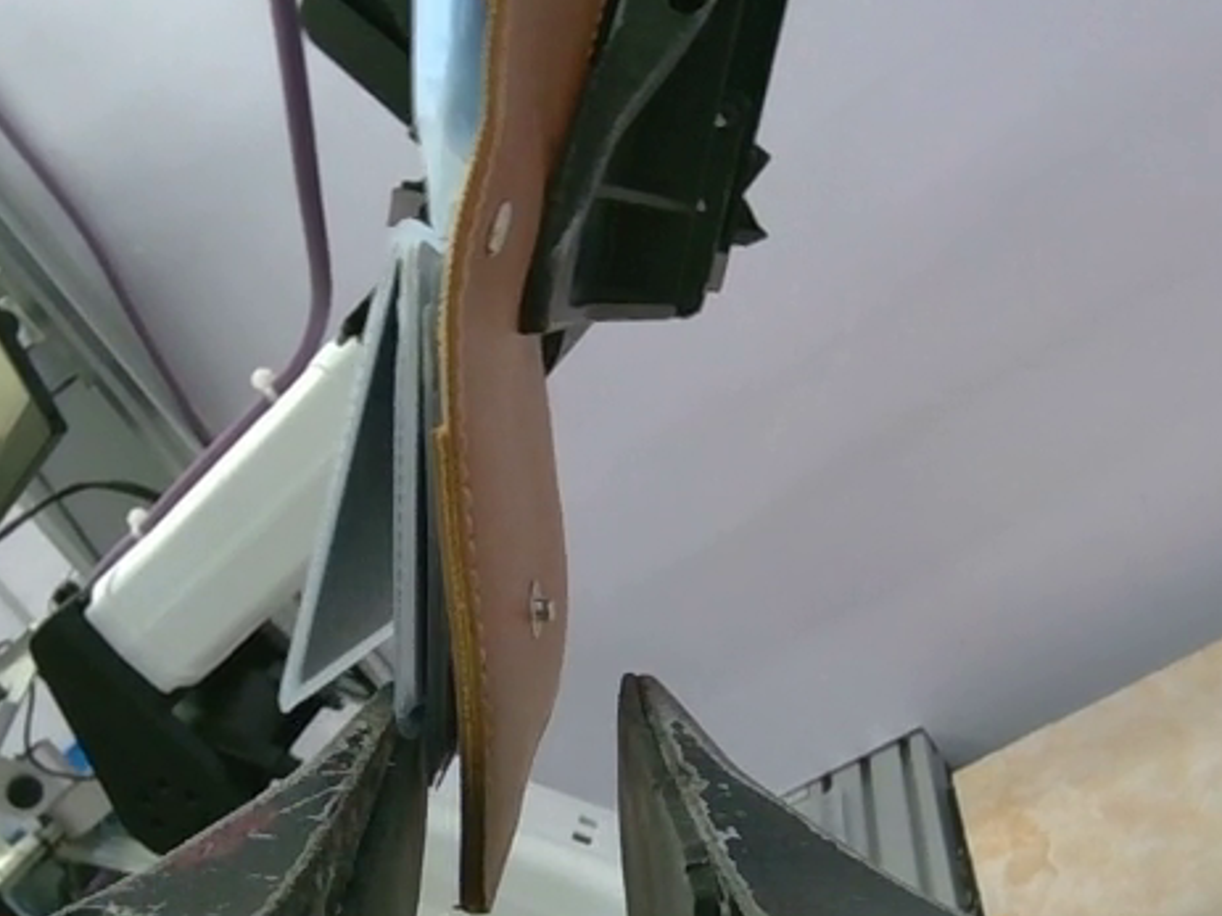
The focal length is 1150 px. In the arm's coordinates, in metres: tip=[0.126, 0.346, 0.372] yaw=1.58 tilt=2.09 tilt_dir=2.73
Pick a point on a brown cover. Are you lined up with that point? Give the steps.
Brown cover: pixel (502, 653)
Spot straight below the gripper: (524, 698)
Gap right in the image ≈ 0.002 m
Gap up in the image ≈ -0.005 m (measured parallel to the ground, though from here the point appears above the landing spot)
Image right, in the arm's axes = (cos(yaw), sin(yaw)) = (cos(1.58), sin(1.58)) = (-0.009, 1.000)
Image up, in the arm's axes = (-sin(yaw), cos(yaw)) = (-1.000, -0.009)
Move = gap right × image right + gap up × image up = 0.002 × (-0.009, 1.000) + (-0.005) × (-1.000, -0.009) = (0.005, 0.002) m
Goal = tip + move = (0.126, 0.346) + (0.005, 0.002) = (0.131, 0.348) m
Distance to move = √(0.005² + 0.002²) = 0.005 m
Lined up (within 0.02 m)? 0.005 < 0.02, so yes
